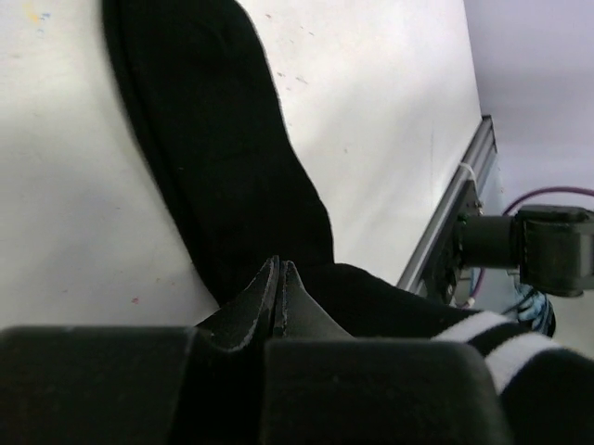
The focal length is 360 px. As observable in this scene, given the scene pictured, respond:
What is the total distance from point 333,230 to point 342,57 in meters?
0.13

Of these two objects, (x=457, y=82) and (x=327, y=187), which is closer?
(x=327, y=187)

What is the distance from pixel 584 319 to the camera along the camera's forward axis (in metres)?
0.75

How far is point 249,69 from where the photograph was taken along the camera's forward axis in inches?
7.13

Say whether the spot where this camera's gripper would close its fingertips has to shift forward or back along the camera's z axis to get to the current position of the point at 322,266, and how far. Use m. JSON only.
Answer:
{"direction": "forward", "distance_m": 0.065}

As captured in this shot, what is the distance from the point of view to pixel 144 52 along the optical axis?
13.9 cm

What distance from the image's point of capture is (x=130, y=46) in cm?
13.4

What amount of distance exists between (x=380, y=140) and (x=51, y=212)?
249 millimetres

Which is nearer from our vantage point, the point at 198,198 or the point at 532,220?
the point at 198,198

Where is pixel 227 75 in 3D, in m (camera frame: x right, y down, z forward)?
(-0.032, -0.071, 0.171)

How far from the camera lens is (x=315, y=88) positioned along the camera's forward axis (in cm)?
23.5

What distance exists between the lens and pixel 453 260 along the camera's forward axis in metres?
0.41

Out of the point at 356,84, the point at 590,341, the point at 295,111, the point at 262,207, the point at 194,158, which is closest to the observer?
the point at 194,158

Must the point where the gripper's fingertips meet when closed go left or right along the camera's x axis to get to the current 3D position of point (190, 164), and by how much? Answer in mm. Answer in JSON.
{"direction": "left", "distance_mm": 39}

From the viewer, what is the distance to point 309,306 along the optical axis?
0.312 feet

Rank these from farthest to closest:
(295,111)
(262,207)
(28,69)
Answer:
(295,111)
(262,207)
(28,69)

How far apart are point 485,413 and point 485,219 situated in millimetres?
430

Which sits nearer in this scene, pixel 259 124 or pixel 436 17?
pixel 259 124

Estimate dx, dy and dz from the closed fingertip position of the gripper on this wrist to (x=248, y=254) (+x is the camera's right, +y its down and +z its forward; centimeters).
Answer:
(-1.8, -0.3, 3.2)

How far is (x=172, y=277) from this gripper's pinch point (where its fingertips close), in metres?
0.05

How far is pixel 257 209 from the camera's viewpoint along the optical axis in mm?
185

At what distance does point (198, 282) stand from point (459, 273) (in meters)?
0.36

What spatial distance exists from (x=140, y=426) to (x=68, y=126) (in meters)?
0.13

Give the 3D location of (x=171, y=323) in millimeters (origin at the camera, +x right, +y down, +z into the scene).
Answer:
(-54, 42, 156)

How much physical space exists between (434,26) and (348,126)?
0.793 feet

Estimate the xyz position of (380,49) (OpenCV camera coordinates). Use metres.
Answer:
(0.071, -0.148, 0.305)

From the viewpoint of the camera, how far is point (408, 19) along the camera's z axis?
353mm
